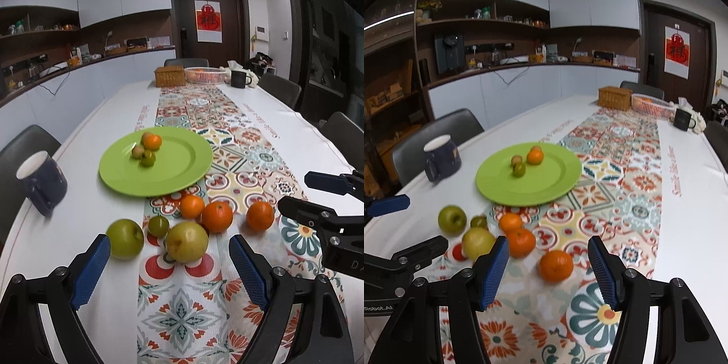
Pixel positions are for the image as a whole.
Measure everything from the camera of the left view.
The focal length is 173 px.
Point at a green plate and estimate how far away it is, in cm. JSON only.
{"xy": [172, 179], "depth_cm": 28.2}
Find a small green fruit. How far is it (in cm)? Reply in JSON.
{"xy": [158, 226], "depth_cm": 21.1}
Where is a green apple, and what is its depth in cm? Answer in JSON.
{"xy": [125, 238], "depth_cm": 18.1}
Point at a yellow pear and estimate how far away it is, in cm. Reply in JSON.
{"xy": [187, 242], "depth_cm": 16.9}
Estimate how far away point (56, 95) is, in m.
0.92
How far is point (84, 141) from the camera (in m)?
0.44
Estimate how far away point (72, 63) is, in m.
1.16
